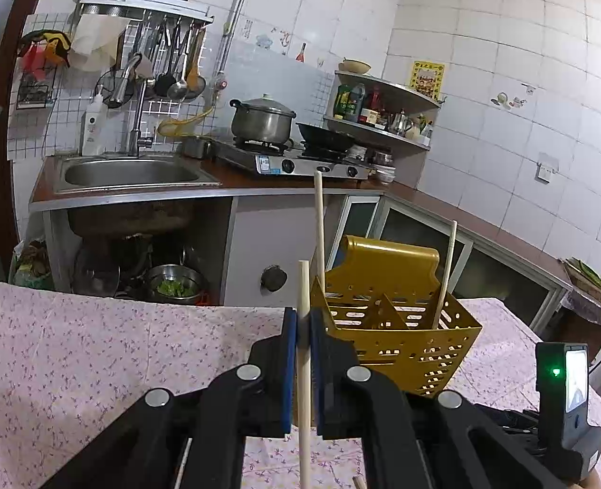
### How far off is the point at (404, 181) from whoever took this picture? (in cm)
202.7

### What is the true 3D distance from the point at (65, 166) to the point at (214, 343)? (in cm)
91.1

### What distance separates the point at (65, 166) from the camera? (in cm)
74.3

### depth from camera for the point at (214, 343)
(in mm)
314

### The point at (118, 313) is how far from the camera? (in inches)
12.2

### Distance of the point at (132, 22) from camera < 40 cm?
no

